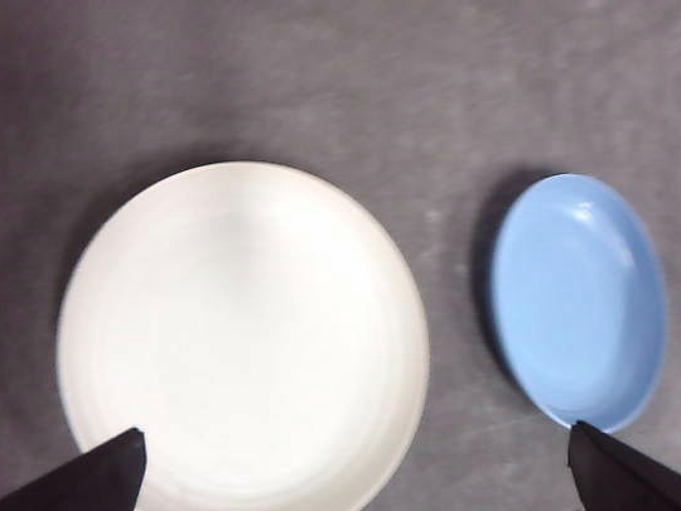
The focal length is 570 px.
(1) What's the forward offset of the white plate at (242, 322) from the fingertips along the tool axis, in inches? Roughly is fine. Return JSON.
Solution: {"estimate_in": 8}
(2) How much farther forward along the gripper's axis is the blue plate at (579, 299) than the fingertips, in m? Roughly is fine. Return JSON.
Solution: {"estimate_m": 0.33}
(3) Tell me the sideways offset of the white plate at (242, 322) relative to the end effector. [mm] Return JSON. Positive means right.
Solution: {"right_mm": -67}
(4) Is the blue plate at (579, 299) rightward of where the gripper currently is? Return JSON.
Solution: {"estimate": true}
